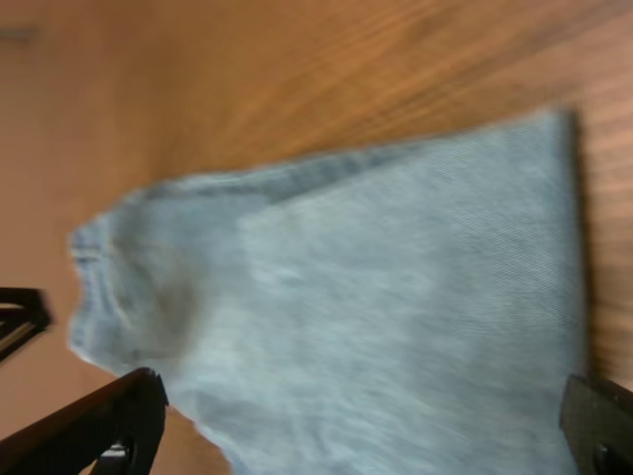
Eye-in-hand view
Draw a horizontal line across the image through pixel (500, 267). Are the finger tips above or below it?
below

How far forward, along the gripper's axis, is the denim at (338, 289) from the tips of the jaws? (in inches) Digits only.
5.3

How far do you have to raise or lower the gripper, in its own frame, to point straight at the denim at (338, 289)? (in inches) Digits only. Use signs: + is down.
2.2

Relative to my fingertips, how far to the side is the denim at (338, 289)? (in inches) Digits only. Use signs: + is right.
-0.6

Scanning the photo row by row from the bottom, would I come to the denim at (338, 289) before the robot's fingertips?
no

